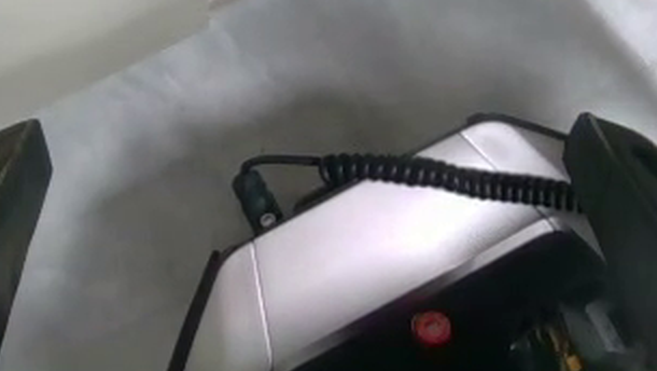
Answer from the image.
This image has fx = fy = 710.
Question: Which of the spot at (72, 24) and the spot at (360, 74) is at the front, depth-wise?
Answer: the spot at (72, 24)

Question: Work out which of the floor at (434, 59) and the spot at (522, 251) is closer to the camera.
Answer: the spot at (522, 251)

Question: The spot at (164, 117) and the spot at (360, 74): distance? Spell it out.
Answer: twenty-two centimetres

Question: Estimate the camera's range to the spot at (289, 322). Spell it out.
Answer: fifty-one centimetres

